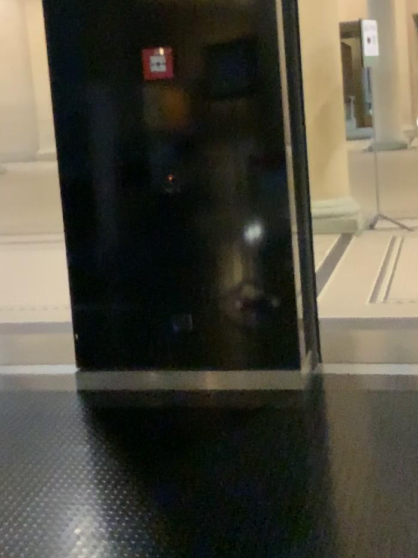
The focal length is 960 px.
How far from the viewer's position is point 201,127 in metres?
4.16

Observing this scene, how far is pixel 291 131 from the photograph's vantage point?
4.09m

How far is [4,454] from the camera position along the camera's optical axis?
12.6 feet

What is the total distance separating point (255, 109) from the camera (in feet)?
13.4

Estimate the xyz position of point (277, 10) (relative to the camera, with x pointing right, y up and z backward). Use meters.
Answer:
(0.30, 1.18, -4.13)

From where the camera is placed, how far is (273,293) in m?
4.26

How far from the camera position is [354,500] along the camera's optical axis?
3260 mm

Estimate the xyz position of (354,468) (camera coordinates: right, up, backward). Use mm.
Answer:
(513, -663, -3482)

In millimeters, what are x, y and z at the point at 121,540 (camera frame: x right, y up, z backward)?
(-277, -818, -3137)

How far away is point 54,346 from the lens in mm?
4970

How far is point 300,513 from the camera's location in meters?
3.19

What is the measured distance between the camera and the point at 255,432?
153 inches
